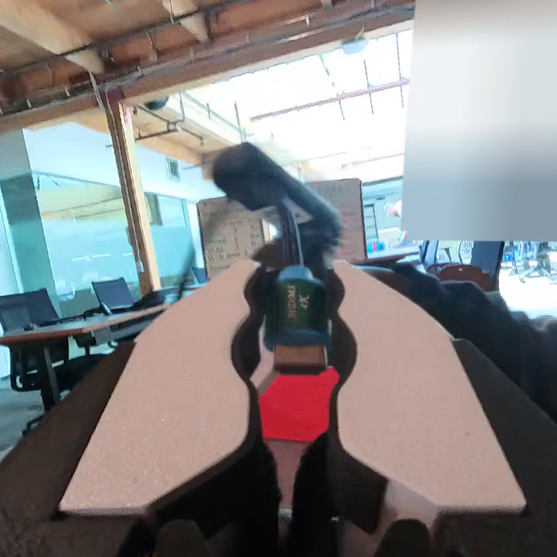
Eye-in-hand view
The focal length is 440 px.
The spot at (245, 313) lies at roughly ten centimetres from the camera.
From where the picture was taken, the spot at (194, 86) is about four hundred sixty-nine centimetres away.
Taking depth into account, the spot at (245, 313) and the spot at (195, 518) are five centimetres apart.
